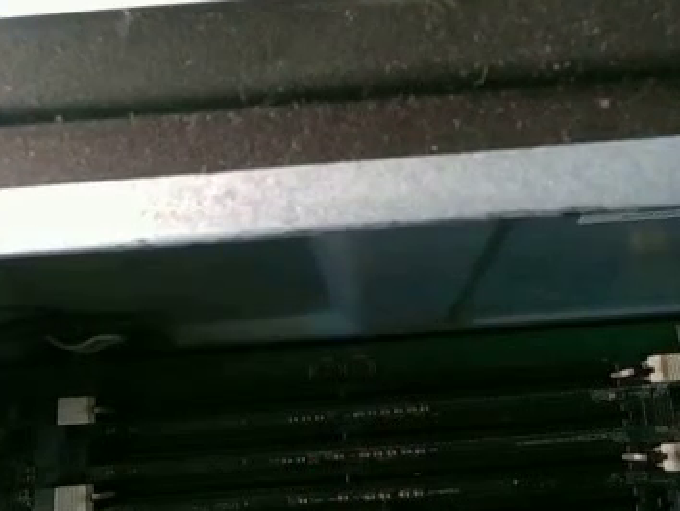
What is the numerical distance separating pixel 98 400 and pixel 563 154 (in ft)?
0.564

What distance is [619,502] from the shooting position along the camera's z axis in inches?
7.37

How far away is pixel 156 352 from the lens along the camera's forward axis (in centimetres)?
20.0

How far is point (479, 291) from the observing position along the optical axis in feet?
0.494

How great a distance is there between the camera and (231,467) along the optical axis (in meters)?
0.195

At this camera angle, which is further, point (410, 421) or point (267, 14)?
point (410, 421)

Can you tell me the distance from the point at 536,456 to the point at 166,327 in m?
0.097

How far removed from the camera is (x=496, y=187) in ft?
0.182

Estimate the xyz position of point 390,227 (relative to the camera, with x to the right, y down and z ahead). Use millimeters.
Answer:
(4, -2, 56)

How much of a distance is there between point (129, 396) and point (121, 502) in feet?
0.086

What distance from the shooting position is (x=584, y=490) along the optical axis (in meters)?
0.188

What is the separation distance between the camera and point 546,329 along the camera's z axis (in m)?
0.197

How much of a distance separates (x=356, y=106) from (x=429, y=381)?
0.490 ft

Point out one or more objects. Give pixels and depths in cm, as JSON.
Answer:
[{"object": "case walls", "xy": [339, 208], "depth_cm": 5.6}]

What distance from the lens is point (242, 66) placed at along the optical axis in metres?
0.056

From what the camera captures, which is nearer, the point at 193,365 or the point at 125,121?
the point at 125,121

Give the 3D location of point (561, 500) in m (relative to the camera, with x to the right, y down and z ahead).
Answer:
(0.055, 0.061, 0.188)
